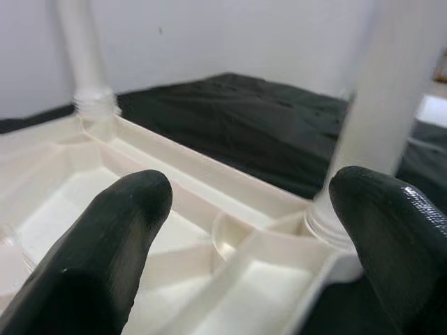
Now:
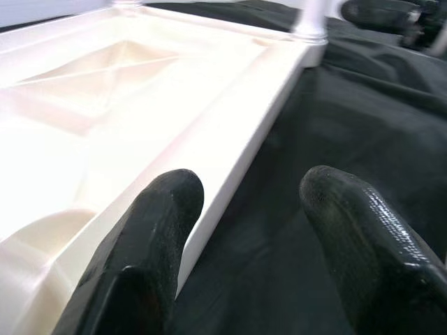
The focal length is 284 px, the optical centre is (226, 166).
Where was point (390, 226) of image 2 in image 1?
on the gripper
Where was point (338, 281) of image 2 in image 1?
on the gripper
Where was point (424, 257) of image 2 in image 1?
on the gripper
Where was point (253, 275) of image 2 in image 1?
out of view
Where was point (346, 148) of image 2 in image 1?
out of view
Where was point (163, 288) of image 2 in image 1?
on the gripper
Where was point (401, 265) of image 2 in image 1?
on the gripper
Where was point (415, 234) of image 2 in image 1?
on the gripper
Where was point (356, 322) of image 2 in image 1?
on the gripper
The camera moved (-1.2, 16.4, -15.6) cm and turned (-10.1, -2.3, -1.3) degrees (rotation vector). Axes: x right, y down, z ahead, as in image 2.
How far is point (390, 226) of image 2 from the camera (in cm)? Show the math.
In image 1: it moves with the camera, so can't triangulate
Estimated depth ≈ 6.2 cm
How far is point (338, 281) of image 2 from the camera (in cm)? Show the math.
In image 1: it moves with the camera, so can't triangulate
Estimated depth ≈ 7.3 cm
